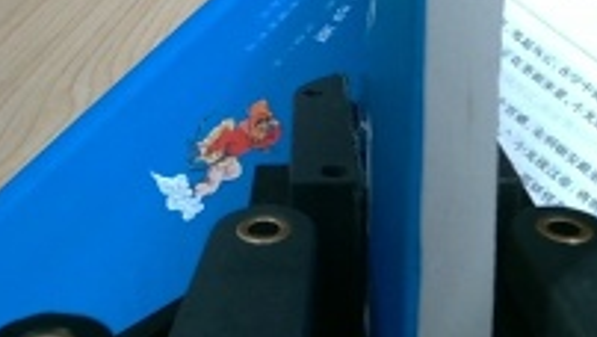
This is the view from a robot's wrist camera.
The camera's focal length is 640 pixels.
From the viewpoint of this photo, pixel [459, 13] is 6.3 cm away.
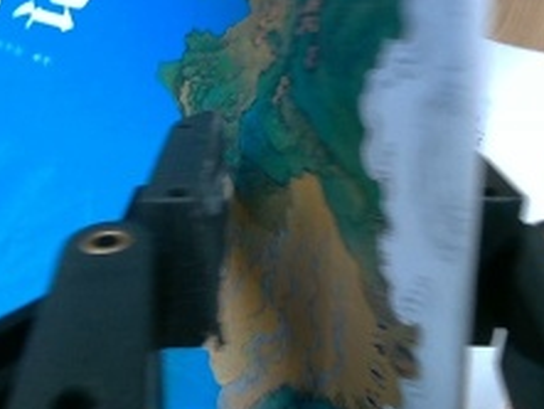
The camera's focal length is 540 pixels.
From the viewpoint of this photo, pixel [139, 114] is 13.6 cm away.
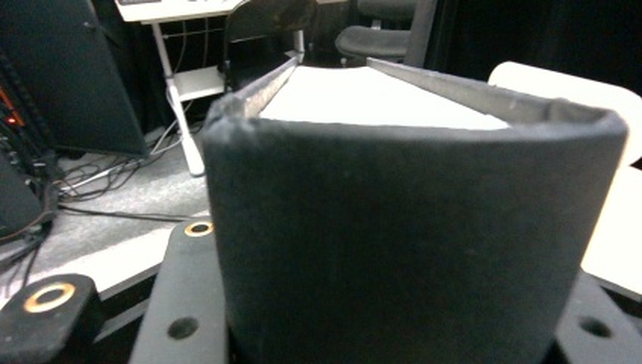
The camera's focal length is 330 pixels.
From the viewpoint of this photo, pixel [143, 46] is 156.7 cm away.
